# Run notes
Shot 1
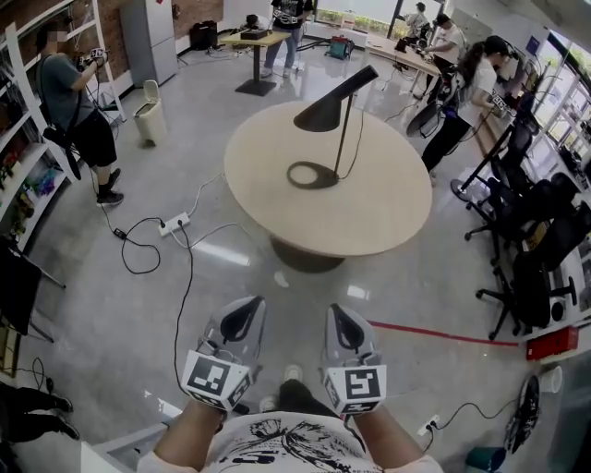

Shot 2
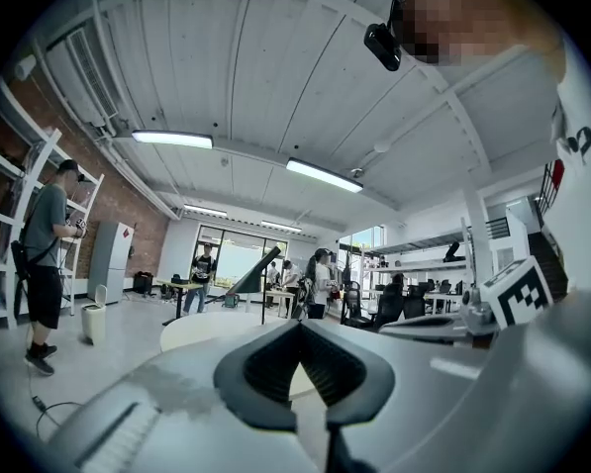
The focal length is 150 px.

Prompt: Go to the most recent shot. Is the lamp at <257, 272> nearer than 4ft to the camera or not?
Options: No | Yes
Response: Yes

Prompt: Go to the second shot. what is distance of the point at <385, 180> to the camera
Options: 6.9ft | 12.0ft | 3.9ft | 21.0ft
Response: 6.9ft

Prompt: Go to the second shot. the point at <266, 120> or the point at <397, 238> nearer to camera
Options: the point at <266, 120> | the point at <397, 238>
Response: the point at <266, 120>

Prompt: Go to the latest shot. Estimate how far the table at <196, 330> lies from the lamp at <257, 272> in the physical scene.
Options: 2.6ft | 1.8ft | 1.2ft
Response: 1.8ft

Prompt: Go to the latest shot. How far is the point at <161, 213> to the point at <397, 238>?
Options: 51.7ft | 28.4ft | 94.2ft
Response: 28.4ft

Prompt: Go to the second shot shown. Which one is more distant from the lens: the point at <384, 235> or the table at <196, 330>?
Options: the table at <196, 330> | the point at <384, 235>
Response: the point at <384, 235>

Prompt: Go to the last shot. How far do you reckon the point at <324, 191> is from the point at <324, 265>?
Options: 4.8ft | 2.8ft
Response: 4.8ft

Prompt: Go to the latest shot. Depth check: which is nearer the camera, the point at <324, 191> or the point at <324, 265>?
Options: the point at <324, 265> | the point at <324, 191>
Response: the point at <324, 265>

